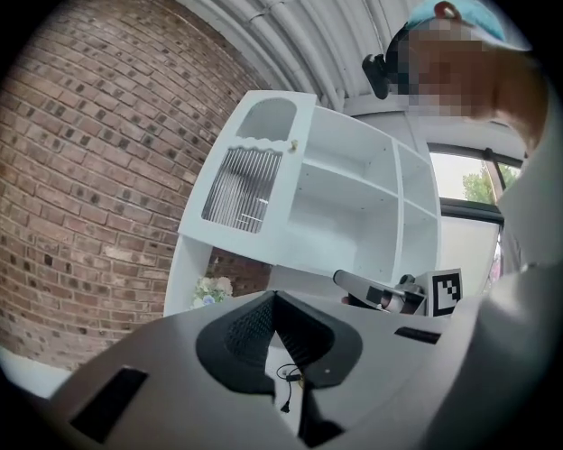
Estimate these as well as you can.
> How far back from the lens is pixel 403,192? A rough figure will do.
It's 46cm away.
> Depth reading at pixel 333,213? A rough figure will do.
Its depth is about 63cm.
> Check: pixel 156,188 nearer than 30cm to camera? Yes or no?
no
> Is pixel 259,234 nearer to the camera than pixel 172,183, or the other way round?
That's pixel 259,234.
